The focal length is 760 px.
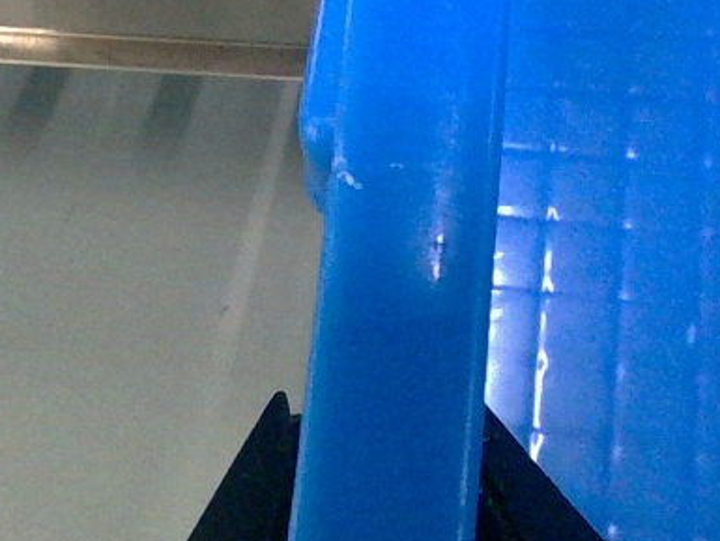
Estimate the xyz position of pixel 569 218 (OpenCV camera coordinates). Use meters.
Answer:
(0.061, -0.016, 0.226)

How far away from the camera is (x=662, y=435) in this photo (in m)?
0.22

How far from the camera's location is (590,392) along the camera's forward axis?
0.713 ft

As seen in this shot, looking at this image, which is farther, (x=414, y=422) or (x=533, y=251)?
(x=533, y=251)

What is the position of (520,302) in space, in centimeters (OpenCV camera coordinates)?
(4.5, 0.9, 22.0)

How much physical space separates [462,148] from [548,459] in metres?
0.16

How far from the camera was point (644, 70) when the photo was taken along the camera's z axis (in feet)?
0.77

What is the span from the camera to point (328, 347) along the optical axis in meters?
0.07

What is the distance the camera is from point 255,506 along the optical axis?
74mm

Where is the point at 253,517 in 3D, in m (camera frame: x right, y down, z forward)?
(-0.010, 0.024, 0.072)

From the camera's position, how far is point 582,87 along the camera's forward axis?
0.763 feet

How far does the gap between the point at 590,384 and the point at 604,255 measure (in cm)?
3.8

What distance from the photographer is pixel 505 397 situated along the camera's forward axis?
214 mm

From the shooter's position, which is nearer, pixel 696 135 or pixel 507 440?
pixel 507 440

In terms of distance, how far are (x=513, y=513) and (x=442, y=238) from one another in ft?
0.09

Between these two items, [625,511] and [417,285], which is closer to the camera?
[417,285]

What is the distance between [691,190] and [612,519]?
98 millimetres

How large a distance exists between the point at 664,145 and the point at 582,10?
0.05 metres

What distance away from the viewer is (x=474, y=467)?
0.07 meters

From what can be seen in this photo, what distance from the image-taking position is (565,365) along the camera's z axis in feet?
0.71
